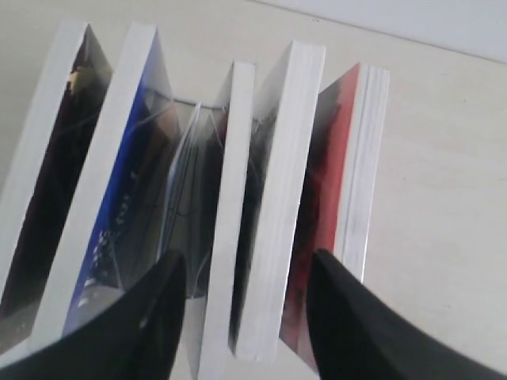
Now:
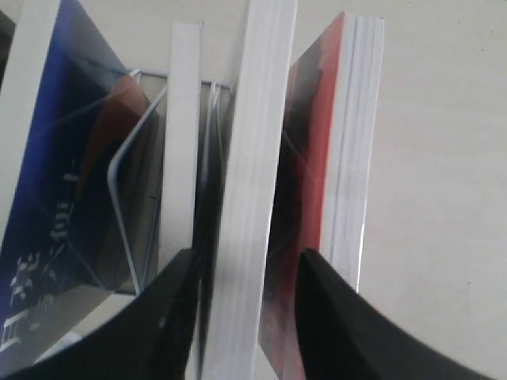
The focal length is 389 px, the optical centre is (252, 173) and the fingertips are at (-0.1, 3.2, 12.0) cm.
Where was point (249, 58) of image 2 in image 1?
[288, 96]
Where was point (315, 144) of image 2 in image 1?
[332, 163]
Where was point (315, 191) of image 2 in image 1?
[331, 204]
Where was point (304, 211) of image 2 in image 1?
[320, 222]
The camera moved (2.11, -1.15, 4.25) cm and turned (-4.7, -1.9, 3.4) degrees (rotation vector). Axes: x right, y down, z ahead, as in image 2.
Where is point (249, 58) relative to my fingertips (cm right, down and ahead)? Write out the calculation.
Same point in image 1: (288, 96)
Lens distortion: small
Without the rotation = (288, 96) rotated by (4.7, 1.9, -3.4) degrees = (296, 59)
Shift in x = 296 - 249 = 47 px
Pixels from centre = 296 - 252 = 44 px
Depth = (focal length * move right - pixels from centre * move ahead) / shift = (389 * 2.11 - 44 * 4.25) / 47 = (820.79 - 187) / 47 = 633.79 / 47 = 13.5 cm
Right of the camera = (x - centre x) * depth / focal length = (249 - 252) * 13.5 / 389 = -0.1 cm
Down from the camera = (y - centre y) * depth / focal length = (58 - 173) * 13.5 / 389 = -4.0 cm
Offset = (right, down, depth) - fingertips = (-0.1, -4.0, 13.5) - (-0.1, 3.2, 12.0) = (0.0, -7.2, 1.5) cm
Would closing now pinch that exact spot? no
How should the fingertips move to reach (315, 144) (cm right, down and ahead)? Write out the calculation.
Same point in image 1: (332, 163)
Lens distortion: small
Without the rotation = (332, 163) rotated by (4.7, 1.9, -3.4) degrees = (344, 126)
Shift in x = 344 - 315 = 29 px
Pixels from centre = 344 - 252 = 92 px
Depth = (focal length * move right - pixels from centre * move ahead) / shift = (389 * 2.11 - 92 * 4.25) / 29 = (820.79 - 391) / 29 = 429.79 / 29 = 14.8 cm
Right of the camera = (x - centre x) * depth / focal length = (315 - 252) * 14.8 / 389 = 2.4 cm
Down from the camera = (y - centre y) * depth / focal length = (144 - 173) * 14.8 / 389 = -1.1 cm
Offset = (right, down, depth) - fingertips = (2.4, -1.1, 14.8) - (-0.1, 3.2, 12.0) = (2.5, -4.3, 2.8) cm
Would closing now pinch that exact spot? no
